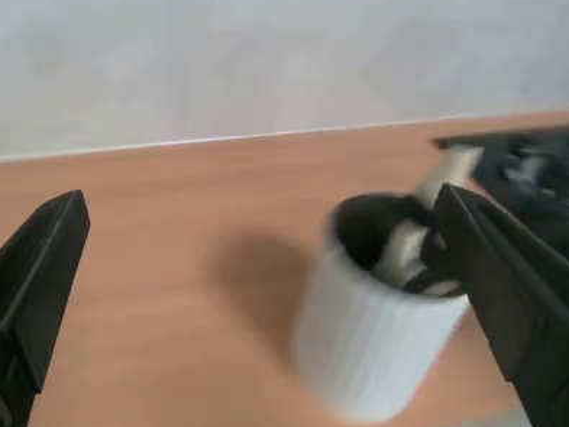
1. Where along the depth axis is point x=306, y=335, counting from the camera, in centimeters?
about 47.1 cm
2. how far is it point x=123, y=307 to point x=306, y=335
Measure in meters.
about 0.232 m
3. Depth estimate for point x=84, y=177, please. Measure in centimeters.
about 71.9 cm
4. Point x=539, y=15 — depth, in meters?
about 0.995 m
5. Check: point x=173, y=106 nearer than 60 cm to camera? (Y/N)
N
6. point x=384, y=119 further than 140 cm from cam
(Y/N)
N
